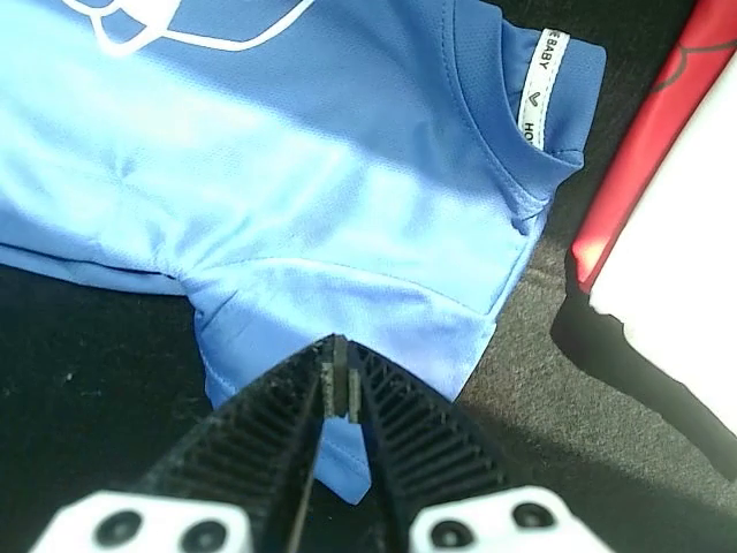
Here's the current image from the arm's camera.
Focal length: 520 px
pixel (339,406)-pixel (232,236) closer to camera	pixel (339,406)
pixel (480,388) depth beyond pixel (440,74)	3.6 cm
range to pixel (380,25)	22.9 cm
